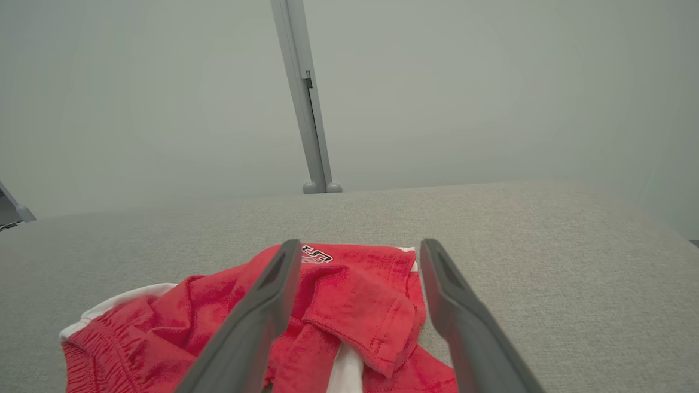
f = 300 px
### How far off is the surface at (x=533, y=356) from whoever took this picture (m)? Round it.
0.19 m.

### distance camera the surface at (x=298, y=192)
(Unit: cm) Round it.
80 cm.

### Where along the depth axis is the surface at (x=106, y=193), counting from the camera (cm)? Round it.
87 cm.

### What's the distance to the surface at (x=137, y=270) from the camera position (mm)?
326 mm.

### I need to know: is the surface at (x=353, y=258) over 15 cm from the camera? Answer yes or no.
Yes.

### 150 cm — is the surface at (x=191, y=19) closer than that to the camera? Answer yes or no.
Yes.

